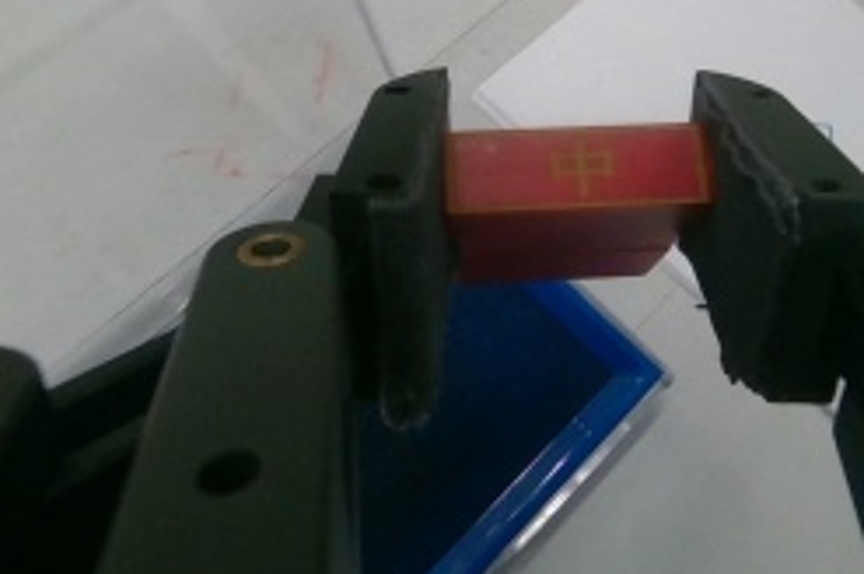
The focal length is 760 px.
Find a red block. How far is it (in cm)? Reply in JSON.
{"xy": [571, 197], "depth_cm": 9.6}
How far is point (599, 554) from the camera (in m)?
0.17
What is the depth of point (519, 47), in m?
0.22
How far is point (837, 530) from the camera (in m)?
0.17
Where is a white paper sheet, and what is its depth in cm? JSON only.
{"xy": [711, 5], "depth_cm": 22.8}
